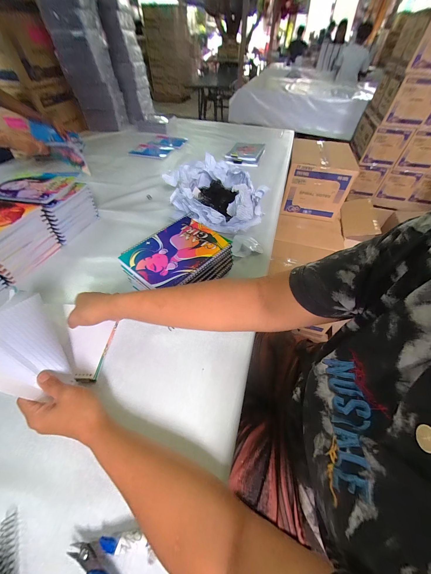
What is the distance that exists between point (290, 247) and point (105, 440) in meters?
1.12

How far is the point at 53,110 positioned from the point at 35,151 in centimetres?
64.5

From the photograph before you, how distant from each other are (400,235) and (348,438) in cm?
20.5

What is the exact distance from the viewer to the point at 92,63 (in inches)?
40.63

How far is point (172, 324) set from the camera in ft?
1.01

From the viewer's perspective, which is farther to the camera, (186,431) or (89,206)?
(89,206)

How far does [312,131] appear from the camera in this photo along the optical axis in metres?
2.23

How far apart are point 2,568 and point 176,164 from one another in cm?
127.7

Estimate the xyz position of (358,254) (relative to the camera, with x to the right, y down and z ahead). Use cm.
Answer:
(14.2, -3.2, 20.7)

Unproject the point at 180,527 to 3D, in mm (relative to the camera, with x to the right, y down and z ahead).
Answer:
(-35, 243, 210)

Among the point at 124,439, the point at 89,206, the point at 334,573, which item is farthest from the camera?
the point at 89,206

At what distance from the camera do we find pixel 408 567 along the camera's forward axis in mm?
132

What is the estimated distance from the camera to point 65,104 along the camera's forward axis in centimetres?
114.5

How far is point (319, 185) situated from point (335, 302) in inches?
44.64

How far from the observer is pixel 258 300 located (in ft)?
0.90

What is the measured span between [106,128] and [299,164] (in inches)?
46.44

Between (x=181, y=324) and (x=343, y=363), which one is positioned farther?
(x=181, y=324)

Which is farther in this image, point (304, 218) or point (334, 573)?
point (304, 218)

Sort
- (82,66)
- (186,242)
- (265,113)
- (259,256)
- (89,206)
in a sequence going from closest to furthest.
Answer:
(186,242) < (259,256) < (89,206) < (82,66) < (265,113)

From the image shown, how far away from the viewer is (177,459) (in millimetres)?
261

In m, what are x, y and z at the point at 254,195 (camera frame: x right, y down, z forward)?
(0.116, -0.274, 0.621)

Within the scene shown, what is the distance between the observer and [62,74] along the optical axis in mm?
1053

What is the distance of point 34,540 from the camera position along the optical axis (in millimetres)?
243
